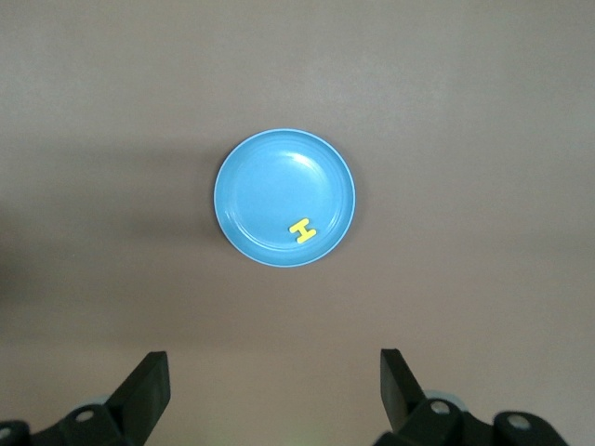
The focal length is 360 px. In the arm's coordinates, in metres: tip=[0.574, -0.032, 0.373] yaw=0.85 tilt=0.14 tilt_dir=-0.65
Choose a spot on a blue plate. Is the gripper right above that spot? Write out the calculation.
Blue plate: pixel (284, 186)
Going straight down, the gripper lands at: (286, 200)
Offset right in the image ≈ -0.005 m
Offset up in the image ≈ 0.021 m
Image right, in the arm's axes = (cos(yaw), sin(yaw)) = (cos(0.85), sin(0.85)) = (0.660, 0.751)
Image up, in the arm's axes = (-sin(yaw), cos(yaw)) = (-0.751, 0.660)
Move = offset right * image right + offset up * image up = -0.005 * (0.660, 0.751) + 0.021 * (-0.751, 0.660) = (-0.019, 0.010) m
Goal = tip + move = (0.574, -0.032) + (-0.019, 0.010) = (0.555, -0.022) m
Length of the move = sqrt((-0.019)^2 + 0.010^2) = 0.021 m
Lined up (within 0.02 m)? 0.021 >= 0.02, so no
